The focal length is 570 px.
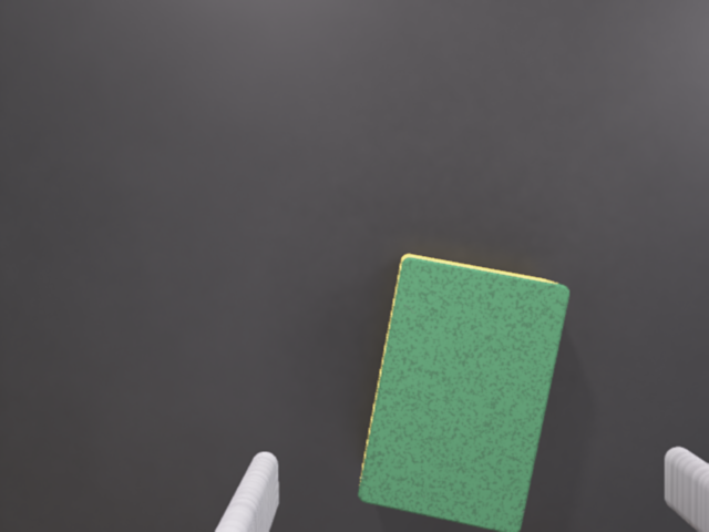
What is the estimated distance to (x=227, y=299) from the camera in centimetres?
26.0

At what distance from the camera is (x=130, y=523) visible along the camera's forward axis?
0.269m

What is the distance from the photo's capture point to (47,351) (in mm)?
268

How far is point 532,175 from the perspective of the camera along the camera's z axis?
24.6 cm

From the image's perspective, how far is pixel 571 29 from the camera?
0.242 m

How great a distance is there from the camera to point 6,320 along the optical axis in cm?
26.9

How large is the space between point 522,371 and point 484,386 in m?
0.016

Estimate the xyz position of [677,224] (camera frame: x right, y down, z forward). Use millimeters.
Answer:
(139, -18, 243)

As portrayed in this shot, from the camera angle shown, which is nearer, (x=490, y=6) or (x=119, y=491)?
(x=490, y=6)

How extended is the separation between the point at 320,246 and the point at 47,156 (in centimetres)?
13.5

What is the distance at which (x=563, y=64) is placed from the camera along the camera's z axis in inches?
9.57

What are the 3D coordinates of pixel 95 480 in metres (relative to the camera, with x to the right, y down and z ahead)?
(-0.123, 0.102, 0.269)

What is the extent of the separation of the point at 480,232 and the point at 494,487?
0.346 feet

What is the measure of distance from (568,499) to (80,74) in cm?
29.3

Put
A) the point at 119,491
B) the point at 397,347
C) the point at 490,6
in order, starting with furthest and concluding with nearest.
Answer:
1. the point at 119,491
2. the point at 490,6
3. the point at 397,347

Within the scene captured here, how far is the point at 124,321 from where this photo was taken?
0.264 meters

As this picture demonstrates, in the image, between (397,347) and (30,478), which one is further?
(30,478)
